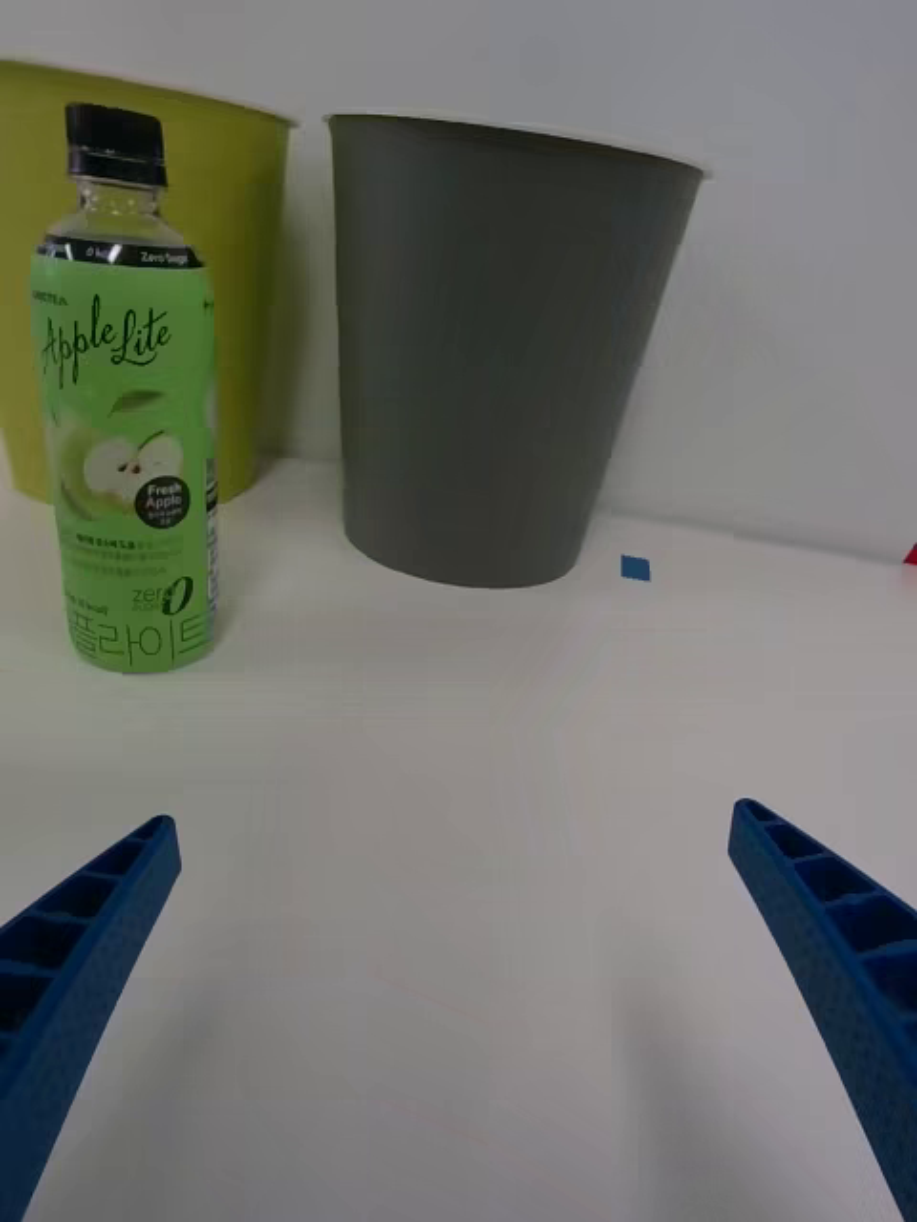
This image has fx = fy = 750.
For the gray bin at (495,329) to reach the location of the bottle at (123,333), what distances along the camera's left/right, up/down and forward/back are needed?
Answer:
5.2 in left / 1.6 in down / 4.2 in back
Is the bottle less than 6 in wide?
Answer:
yes
